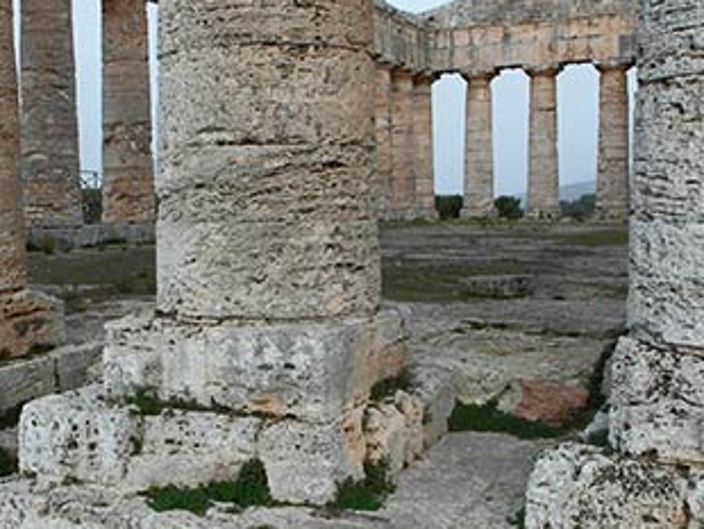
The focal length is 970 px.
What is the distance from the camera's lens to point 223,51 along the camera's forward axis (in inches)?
201

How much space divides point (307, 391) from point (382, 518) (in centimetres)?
73

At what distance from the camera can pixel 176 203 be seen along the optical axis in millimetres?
5332

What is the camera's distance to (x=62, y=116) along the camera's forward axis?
18.4 meters

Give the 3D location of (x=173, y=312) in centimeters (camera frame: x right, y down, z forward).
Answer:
(-99, 27, 535)

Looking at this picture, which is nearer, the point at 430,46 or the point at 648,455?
the point at 648,455

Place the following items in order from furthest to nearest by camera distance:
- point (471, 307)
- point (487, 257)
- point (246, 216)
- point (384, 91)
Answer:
point (384, 91)
point (487, 257)
point (471, 307)
point (246, 216)

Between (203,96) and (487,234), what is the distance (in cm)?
1876

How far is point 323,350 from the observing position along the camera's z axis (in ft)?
16.1

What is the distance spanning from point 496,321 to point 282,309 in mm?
3861

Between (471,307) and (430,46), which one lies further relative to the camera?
(430,46)

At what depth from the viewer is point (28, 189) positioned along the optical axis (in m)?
18.1

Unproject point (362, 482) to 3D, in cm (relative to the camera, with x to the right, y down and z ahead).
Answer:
(5, 111, 501)

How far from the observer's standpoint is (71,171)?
727 inches

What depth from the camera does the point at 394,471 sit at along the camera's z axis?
523cm

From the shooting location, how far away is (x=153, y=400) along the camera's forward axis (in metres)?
5.19

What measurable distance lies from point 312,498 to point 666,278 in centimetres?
194

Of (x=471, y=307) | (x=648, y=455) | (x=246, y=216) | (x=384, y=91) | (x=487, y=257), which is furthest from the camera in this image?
(x=384, y=91)

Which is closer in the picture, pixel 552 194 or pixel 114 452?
pixel 114 452

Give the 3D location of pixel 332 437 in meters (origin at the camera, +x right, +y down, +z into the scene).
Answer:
(-0.10, 0.85, 4.81)

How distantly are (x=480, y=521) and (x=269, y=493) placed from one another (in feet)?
3.37

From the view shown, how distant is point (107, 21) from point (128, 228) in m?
4.54

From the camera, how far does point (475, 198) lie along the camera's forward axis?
35079 mm
